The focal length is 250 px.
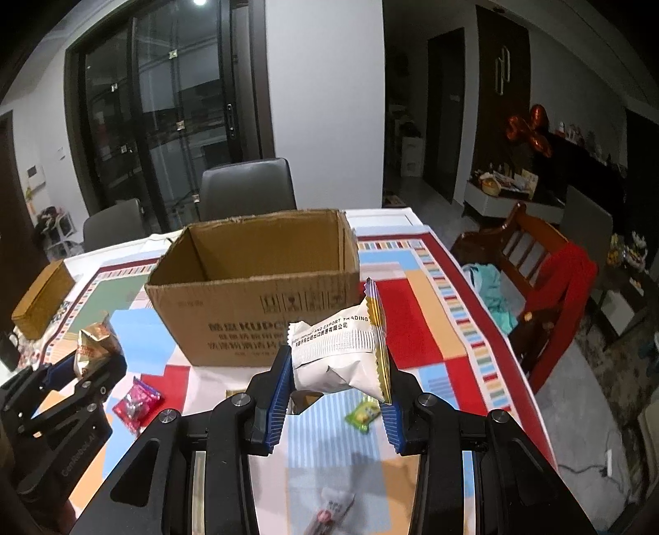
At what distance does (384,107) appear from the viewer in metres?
1.10

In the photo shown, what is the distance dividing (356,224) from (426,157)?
10.235 ft

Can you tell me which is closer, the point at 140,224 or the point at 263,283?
the point at 263,283

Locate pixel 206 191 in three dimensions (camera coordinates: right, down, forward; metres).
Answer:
(-0.501, -0.363, 0.870)

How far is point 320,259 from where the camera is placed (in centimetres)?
38.6

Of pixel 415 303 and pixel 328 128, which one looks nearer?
pixel 415 303

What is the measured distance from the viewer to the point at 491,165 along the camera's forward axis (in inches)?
76.47

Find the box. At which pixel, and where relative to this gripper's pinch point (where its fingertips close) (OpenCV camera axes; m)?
[247,300], offset (-0.084, -0.020, 0.107)

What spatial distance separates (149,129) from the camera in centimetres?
107.8

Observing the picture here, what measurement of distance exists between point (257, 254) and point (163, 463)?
34.8 cm

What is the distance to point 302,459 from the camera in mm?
228

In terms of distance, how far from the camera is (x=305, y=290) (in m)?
0.23

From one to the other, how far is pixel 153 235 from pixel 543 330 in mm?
1120

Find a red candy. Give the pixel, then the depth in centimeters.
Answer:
(136, 401), 24.1 centimeters

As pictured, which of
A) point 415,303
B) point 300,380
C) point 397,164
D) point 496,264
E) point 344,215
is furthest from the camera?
point 397,164

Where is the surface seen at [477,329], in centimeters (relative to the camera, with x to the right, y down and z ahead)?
(22.7, 7.3, 34.9)

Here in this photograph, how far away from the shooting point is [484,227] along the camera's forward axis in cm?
207.6

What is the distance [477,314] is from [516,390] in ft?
0.49

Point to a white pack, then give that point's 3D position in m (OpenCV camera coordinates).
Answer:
(342,354), at (0.003, 0.025, 0.088)

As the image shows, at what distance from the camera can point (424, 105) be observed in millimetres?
2639
